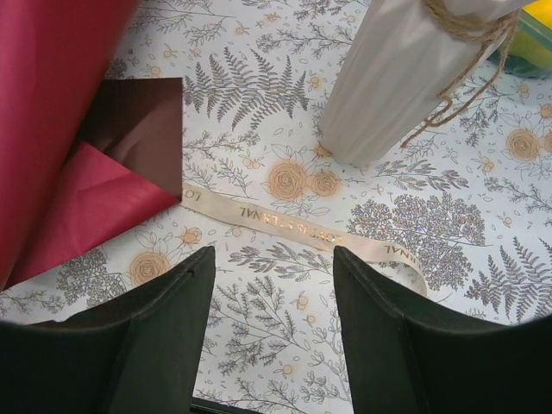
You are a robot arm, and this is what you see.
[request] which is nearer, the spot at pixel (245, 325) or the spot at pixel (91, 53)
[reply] the spot at pixel (91, 53)
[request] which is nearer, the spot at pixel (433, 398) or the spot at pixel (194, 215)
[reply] the spot at pixel (433, 398)
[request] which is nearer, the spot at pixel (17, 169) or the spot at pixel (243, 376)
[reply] the spot at pixel (17, 169)
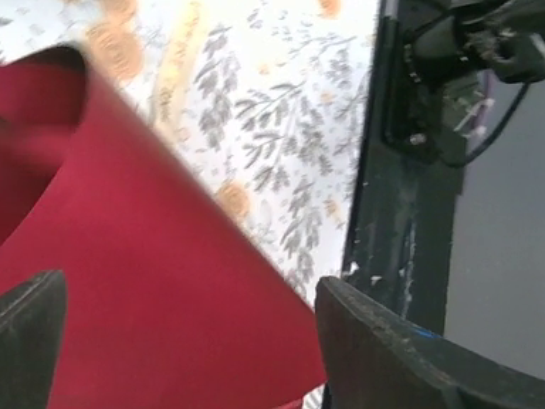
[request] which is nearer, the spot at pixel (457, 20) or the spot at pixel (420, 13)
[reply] the spot at pixel (457, 20)
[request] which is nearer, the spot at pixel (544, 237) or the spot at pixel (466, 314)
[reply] the spot at pixel (466, 314)
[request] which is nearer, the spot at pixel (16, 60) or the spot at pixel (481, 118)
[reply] the spot at pixel (16, 60)
